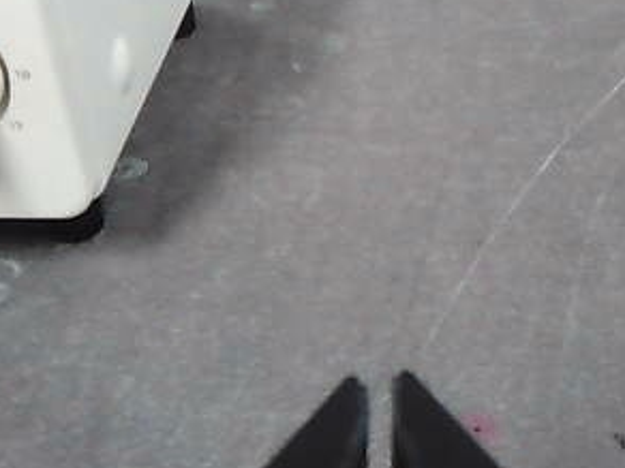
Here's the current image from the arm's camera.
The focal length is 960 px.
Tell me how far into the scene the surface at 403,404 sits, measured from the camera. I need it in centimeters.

about 11.0 centimeters

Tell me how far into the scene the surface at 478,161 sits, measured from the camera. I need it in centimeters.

about 35.0 centimeters

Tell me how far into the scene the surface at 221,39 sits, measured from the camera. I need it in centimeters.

about 43.5 centimeters

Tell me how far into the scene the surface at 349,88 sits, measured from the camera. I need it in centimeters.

about 39.5 centimeters

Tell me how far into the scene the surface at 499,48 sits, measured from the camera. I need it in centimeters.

about 41.4 centimeters

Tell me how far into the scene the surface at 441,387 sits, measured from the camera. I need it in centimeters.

about 27.0 centimeters

